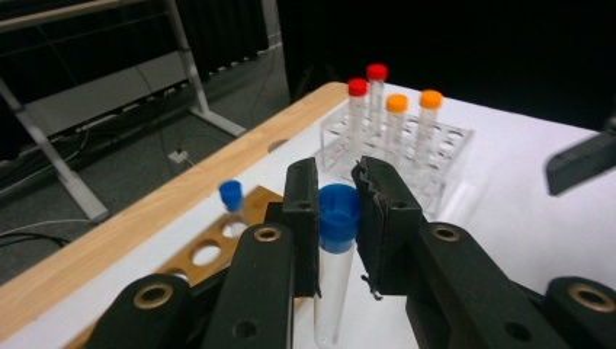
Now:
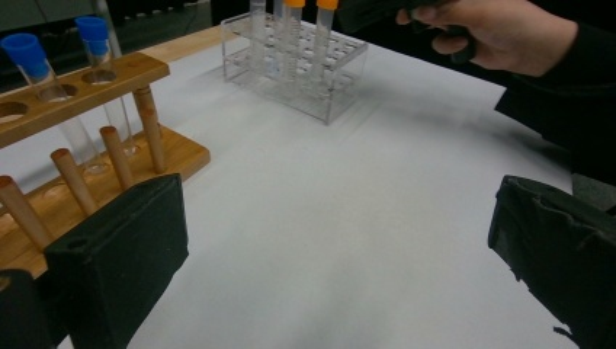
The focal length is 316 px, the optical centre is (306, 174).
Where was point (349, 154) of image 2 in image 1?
hidden
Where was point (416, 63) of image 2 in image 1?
[520, 120]
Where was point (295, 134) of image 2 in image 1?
hidden
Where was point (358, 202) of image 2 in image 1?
hidden
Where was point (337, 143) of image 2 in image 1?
hidden
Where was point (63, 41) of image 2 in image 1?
[162, 103]
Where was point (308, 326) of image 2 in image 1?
out of view
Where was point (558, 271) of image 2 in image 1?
on the gripper
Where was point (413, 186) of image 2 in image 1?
hidden
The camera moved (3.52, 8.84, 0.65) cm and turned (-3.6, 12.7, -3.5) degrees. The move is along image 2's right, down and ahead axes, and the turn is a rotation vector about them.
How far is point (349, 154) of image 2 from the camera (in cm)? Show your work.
Same point in image 1: hidden, so can't triangulate
Depth: about 32.6 cm
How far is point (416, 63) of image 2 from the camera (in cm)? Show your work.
Same point in image 1: (520, 120)
Lens distortion: small
Corrected for the turn = (520, 120) rotated by (3.6, -12.7, 3.5) degrees = (435, 116)
Parallax in y = 116 - 63 = 53 px
Pixels from centre = 116 - 174 = -58 px
Depth = (focal length * move down - pixels from centre * move ahead) / parallax = (316 * 8.84 - (-58) * 0.65) / 53 = (2793.44 - (-37.7)) / 53 = 2831.14 / 53 = 53.4 cm
